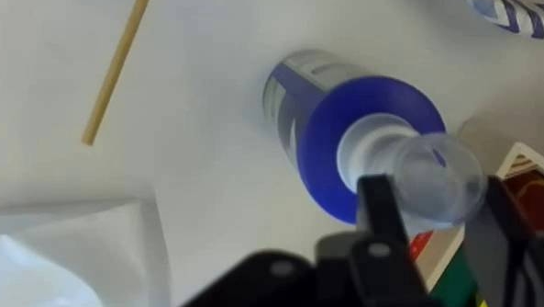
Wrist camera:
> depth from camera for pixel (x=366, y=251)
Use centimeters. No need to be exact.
Along the camera's viewing axis, pixel (x=366, y=251) is 13 centimeters out.
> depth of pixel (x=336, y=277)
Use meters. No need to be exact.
Seen from the camera, pixel (x=336, y=277) lies at a depth of 0.13 meters.
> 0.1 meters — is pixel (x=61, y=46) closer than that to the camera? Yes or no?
No
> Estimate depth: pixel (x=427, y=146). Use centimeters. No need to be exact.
Pixel (x=427, y=146) is at a depth of 17 centimeters.
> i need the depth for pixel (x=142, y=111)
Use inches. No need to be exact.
From where the picture was taken, pixel (x=142, y=111) is about 14 inches away.
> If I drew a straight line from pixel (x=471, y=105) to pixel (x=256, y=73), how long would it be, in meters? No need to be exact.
The direct distance between pixel (x=471, y=105) and pixel (x=256, y=73) works out to 0.12 meters.
